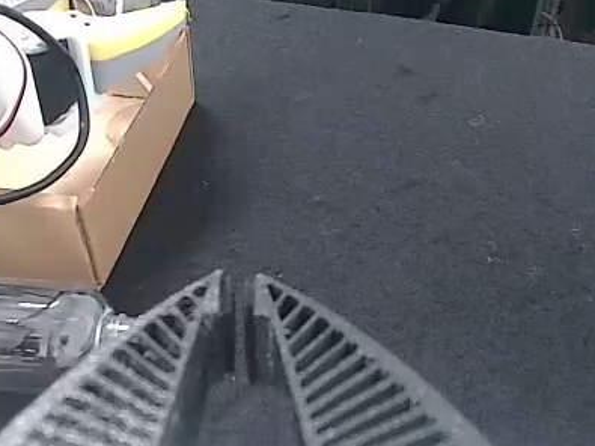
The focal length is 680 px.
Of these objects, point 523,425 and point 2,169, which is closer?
point 523,425

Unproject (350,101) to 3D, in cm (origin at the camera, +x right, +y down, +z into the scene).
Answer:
(2.9, -6.8, 37.4)

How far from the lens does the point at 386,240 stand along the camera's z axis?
0.999 feet

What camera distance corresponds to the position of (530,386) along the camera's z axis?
0.254 m

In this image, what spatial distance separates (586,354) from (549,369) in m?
0.017

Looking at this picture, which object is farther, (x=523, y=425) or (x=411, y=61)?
(x=411, y=61)

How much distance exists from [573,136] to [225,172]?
7.11 inches

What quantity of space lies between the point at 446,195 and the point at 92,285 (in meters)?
0.166

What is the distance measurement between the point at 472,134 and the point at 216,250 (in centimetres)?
14.9

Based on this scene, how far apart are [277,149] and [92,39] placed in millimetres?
109

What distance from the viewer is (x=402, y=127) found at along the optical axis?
14.10 inches

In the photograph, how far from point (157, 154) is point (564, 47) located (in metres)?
0.251

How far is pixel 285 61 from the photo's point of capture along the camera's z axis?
40.2cm

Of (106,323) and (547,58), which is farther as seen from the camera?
(547,58)

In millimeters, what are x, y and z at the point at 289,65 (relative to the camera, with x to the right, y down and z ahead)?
(-5, -94, 399)

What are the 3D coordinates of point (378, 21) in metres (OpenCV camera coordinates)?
(0.052, -0.129, 0.427)

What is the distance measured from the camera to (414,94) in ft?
1.239

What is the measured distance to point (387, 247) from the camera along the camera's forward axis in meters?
0.302

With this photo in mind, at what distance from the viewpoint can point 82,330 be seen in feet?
0.862

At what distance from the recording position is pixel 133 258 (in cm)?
30.3

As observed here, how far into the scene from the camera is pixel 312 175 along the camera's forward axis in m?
0.335
